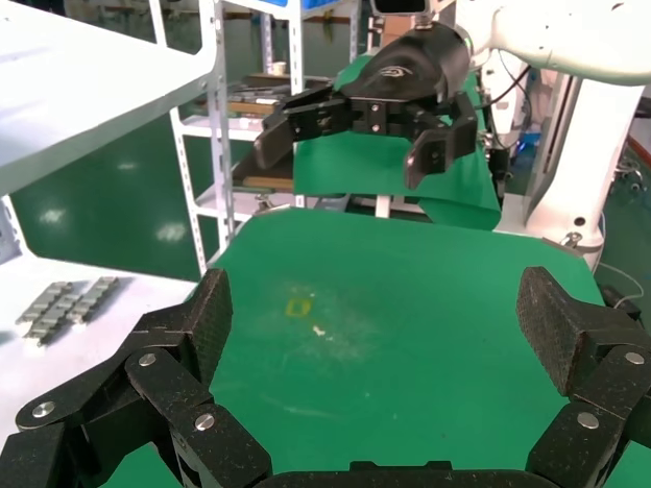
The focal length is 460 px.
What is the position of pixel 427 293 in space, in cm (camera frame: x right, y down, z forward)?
(15.1, 7.4, 66.8)

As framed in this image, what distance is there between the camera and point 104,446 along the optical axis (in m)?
0.100

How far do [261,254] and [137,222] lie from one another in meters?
1.981

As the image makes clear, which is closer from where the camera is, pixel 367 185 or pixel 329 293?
pixel 329 293

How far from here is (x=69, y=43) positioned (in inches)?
23.23

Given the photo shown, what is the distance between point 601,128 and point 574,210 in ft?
1.027

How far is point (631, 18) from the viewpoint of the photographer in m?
0.500

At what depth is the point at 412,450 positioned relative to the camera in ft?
1.474

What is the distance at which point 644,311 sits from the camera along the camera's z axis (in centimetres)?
202.4

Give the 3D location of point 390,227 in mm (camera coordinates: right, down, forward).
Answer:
(119, -29, 822)

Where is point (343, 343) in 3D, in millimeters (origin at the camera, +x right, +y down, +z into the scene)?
(23, 127, 576)

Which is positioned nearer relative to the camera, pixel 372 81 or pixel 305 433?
pixel 372 81

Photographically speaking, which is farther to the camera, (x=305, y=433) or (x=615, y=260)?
(x=615, y=260)

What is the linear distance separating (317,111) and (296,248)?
0.426 meters

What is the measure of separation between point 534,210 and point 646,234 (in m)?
1.378

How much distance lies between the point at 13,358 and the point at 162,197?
216.2 cm

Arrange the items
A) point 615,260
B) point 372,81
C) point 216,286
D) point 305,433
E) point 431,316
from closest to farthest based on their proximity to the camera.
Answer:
1. point 216,286
2. point 372,81
3. point 305,433
4. point 431,316
5. point 615,260

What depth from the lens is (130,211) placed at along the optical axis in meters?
2.582

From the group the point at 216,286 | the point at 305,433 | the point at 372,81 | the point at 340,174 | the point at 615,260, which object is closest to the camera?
the point at 216,286

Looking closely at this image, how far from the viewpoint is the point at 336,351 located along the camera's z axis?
1.849ft

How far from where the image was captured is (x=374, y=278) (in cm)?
69.2

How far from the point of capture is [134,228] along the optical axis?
2.431m

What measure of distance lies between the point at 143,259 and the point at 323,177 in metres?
1.214
